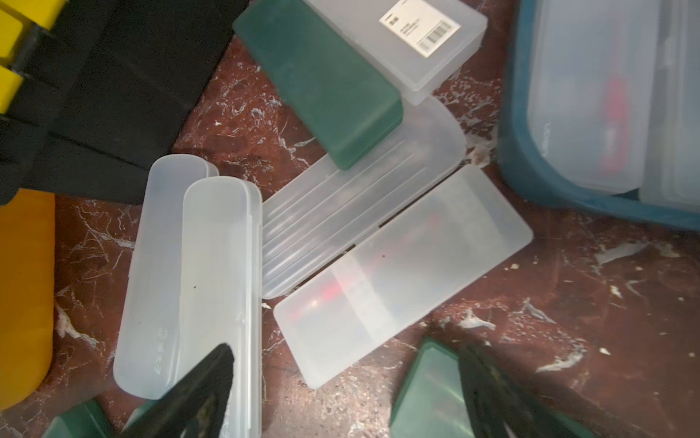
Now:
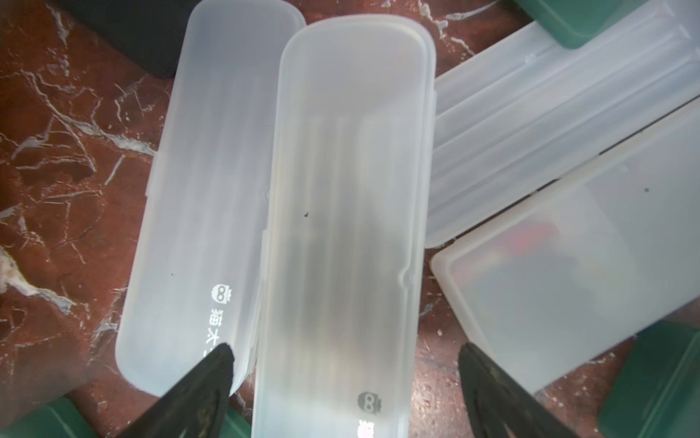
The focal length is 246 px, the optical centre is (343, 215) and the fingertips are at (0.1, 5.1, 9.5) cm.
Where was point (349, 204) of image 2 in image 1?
[213, 280]
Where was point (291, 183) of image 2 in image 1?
[190, 269]
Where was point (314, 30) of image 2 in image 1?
[195, 186]
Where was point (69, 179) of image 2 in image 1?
[95, 267]
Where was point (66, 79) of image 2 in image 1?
[94, 208]
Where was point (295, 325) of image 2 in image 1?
[192, 350]
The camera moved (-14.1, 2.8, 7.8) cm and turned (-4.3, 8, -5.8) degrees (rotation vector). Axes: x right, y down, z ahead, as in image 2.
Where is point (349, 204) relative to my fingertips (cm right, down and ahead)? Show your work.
Same point in image 1: (213, 280)
Lens distortion: small
With the camera's turn undone = (213, 280) rotated by (4.3, -8, 5.8) degrees = (162, 249)
Shift in x = 162 − 349 = -187 px
Pixels from centre = 162 − 343 = -181 px
Depth = (focal length × move right − pixels from centre × move ahead) ÷ shift = (246 × (-14.1) − (-181) × 7.8) ÷ (-187) = (-3468.6 − (-1411.8)) ÷ (-187) = -2056.8 ÷ (-187) = 11.0 cm
Right of the camera = (x − centre x) × depth ÷ focal length = (349 − 343) × 11.0 ÷ 246 = 0.3 cm
Down from the camera = (y − centre y) × depth ÷ focal length = (204 − 215) × 11.0 ÷ 246 = -0.5 cm
From the fingertips = (right, down, depth) − fingertips = (0.3, -0.5, 11.0) − (0.1, 5.1, 9.5) = (0.2, -5.6, 1.5) cm
Between the fingers? no
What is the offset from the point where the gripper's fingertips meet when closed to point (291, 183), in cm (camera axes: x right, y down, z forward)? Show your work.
Same point in image 1: (190, 269)
Lens distortion: small
With the camera's turn undone = (190, 269) rotated by (4.3, -8, 5.8) degrees = (135, 236)
Shift in x = 135 − 291 = -156 px
Pixels from centre = 135 − 343 = -208 px
Depth = (focal length × move right − pixels from centre × move ahead) ÷ shift = (246 × (-14.1) − (-208) × 7.8) ÷ (-156) = (-3468.6 − (-1622.4)) ÷ (-156) = -1846.2 ÷ (-156) = 11.8 cm
Right of the camera = (x − centre x) × depth ÷ focal length = (291 − 343) × 11.8 ÷ 246 = -2.5 cm
Down from the camera = (y − centre y) × depth ÷ focal length = (183 − 215) × 11.8 ÷ 246 = -1.5 cm
From the fingertips = (right, down, depth) − fingertips = (-2.5, -1.5, 11.8) − (0.1, 5.1, 9.5) = (-2.6, -6.6, 2.3) cm
Between the fingers? no
